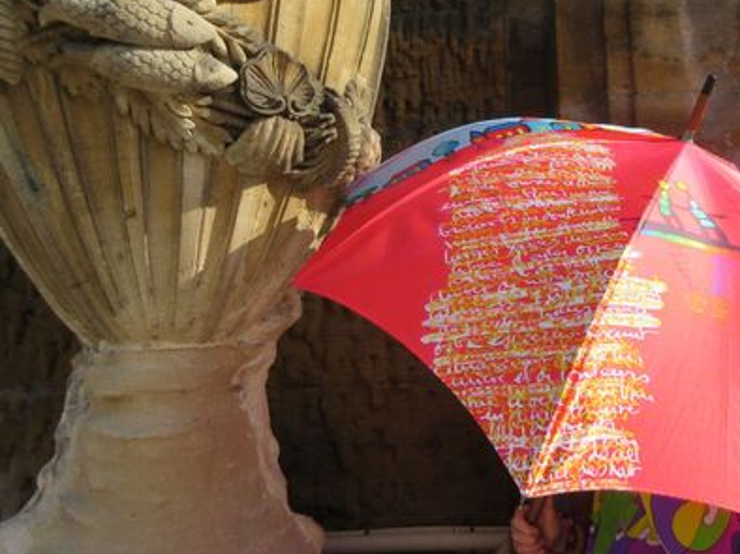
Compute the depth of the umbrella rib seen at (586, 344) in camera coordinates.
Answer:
5.1ft.
